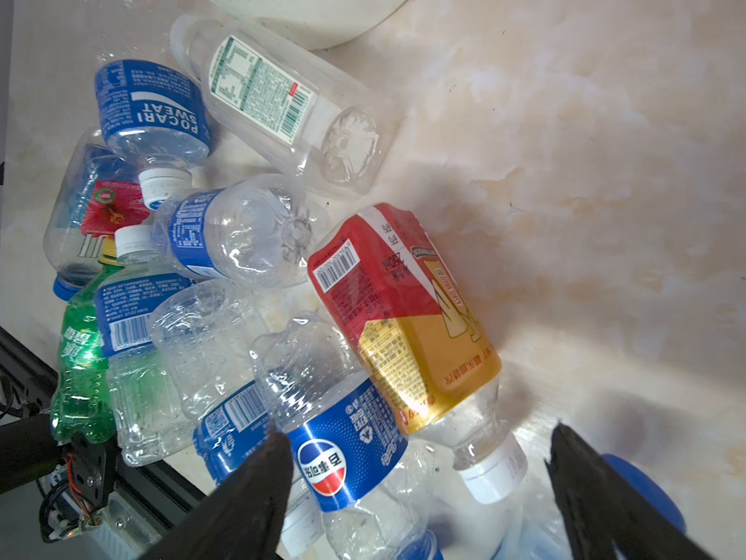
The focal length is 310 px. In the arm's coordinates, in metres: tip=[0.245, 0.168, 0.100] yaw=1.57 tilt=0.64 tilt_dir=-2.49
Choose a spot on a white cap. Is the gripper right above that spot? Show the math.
White cap: pixel (493, 477)
Where the gripper would land: (452, 402)
Error right in the picture ≈ 0.014 m
Error up in the picture ≈ -0.032 m
Picture right, in the arm's axes = (cos(yaw), sin(yaw)) = (cos(1.57), sin(1.57)) = (0.001, 1.000)
Picture up, in the arm's axes = (-sin(yaw), cos(yaw)) = (-1.000, 0.001)
Move = error right × picture right + error up × picture up = 0.014 × (0.001, 1.000) + (-0.032) × (-1.000, 0.001) = (0.032, 0.014) m
Target = tip + move = (0.245, 0.168) + (0.032, 0.014) = (0.277, 0.182) m
Length of the move = √(0.032² + 0.014²) = 0.035 m
Lined up (within 0.02 m)? 0.035 ≥ 0.02, so no
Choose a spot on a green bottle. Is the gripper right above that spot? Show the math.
Green bottle: pixel (79, 403)
Where the gripper would land: (452, 402)
Error right in the picture ≈ -0.316 m
Error up in the picture ≈ -0.048 m
Picture right, in the arm's axes = (cos(yaw), sin(yaw)) = (cos(1.57), sin(1.57)) = (0.001, 1.000)
Picture up, in the arm's axes = (-sin(yaw), cos(yaw)) = (-1.000, 0.001)
Move = error right × picture right + error up × picture up = -0.316 × (0.001, 1.000) + (-0.048) × (-1.000, 0.001) = (0.048, -0.316) m
Target = tip + move = (0.245, 0.168) + (0.048, -0.316) = (0.293, -0.148) m
Length of the move = √(0.048² + (-0.316)²) = 0.320 m
Lined up (within 0.02 m)? 0.320 ≥ 0.02, so no
